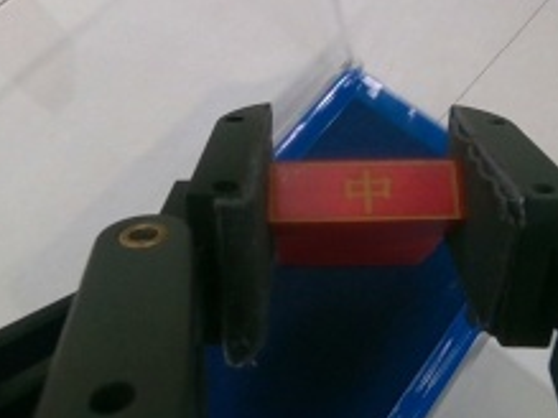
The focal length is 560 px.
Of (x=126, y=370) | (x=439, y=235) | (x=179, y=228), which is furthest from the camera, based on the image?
(x=439, y=235)

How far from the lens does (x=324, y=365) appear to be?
0.153 meters

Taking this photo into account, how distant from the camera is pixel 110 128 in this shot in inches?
7.80

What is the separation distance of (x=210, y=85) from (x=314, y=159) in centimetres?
5.5

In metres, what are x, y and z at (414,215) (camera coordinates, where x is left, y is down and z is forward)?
(-0.025, 0.001, 0.102)

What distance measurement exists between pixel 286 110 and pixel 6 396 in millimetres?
148

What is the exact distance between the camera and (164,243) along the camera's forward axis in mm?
77

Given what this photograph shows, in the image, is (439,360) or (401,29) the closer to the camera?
(439,360)

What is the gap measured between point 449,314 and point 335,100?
77mm

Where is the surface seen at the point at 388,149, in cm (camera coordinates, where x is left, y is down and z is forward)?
(-3.6, -1.9, 17.7)

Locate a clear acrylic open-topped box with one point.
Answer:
(342,406)

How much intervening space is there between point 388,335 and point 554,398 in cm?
5.7

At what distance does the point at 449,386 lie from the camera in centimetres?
16.3

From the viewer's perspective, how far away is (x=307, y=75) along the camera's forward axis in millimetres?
205

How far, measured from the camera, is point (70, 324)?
0.063 metres

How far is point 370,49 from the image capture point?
209 mm

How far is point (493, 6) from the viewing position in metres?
0.216

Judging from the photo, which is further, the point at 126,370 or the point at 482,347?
the point at 482,347
